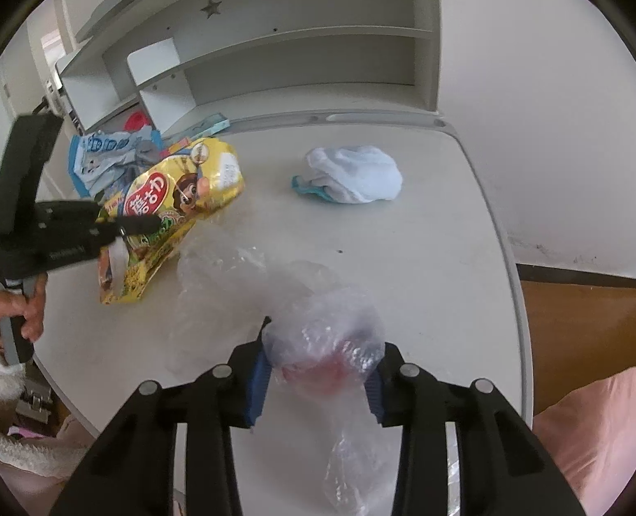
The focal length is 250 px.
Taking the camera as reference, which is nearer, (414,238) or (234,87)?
(414,238)

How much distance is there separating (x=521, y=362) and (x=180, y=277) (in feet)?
0.73

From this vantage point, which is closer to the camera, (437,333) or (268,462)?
(268,462)

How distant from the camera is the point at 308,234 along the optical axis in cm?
17.0

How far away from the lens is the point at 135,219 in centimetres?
15.7

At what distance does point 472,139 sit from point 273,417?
630mm

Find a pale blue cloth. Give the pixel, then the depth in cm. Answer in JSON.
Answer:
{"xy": [356, 175], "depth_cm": 16.8}

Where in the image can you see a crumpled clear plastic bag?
[327, 343]

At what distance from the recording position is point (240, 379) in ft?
0.25

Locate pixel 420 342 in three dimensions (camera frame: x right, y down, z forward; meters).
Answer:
(0.053, 0.043, 0.117)

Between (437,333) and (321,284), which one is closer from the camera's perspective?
(437,333)

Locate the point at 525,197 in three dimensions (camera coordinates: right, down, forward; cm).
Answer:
(59.4, -17.9, 52.4)

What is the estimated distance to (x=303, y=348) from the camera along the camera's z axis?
0.09 meters

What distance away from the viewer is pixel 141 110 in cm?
33.9

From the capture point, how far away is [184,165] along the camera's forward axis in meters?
0.18

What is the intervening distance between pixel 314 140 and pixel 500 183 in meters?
0.57

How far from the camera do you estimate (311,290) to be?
140mm

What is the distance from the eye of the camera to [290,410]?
105mm

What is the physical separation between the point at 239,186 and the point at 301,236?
0.268ft
